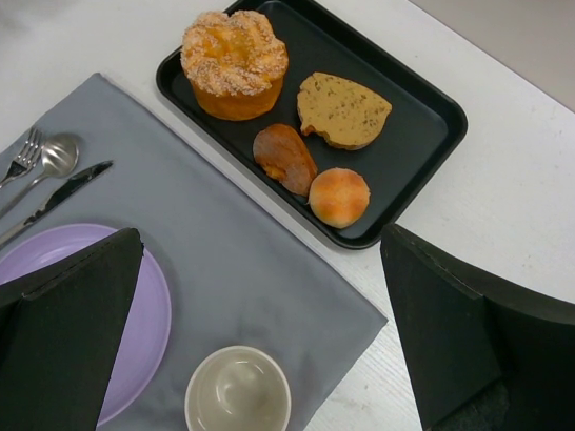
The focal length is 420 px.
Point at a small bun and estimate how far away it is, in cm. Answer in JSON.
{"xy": [339, 195], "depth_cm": 44.7}
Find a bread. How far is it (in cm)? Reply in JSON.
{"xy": [339, 109], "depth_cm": 50.1}
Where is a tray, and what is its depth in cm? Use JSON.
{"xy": [425, 125], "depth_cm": 52.6}
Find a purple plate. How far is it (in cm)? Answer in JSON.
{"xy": [150, 317], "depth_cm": 42.0}
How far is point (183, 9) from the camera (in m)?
0.578
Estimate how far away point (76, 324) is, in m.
0.105
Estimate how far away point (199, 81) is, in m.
0.453
